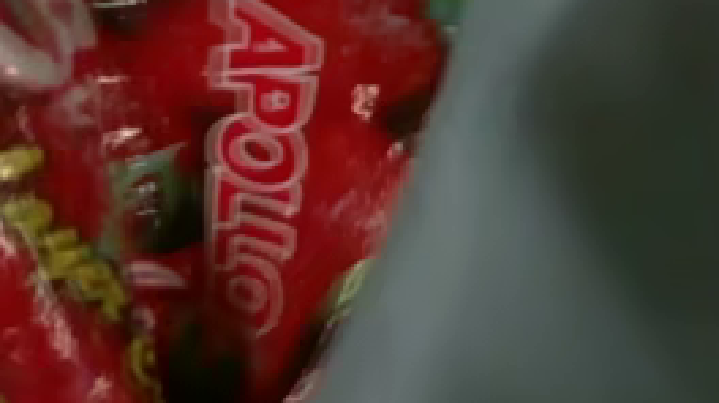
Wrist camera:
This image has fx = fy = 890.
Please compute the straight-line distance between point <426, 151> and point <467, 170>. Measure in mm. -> Somewhere around 5 mm.
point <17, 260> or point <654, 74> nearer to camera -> Point <17, 260> is closer to the camera.
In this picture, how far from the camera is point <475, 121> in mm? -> Approximately 98 mm.
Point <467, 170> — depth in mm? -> Maybe 99 mm.
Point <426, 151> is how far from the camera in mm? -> I'd estimate 98 mm.
